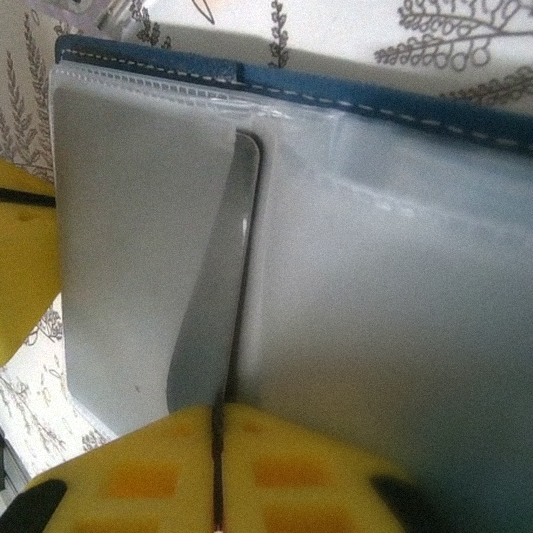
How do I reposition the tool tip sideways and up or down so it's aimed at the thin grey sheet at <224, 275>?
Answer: Move the gripper 0.1 centimeters to the right and 3.5 centimeters up.
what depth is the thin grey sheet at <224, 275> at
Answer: It's roughly 7.9 centimeters from the lens.
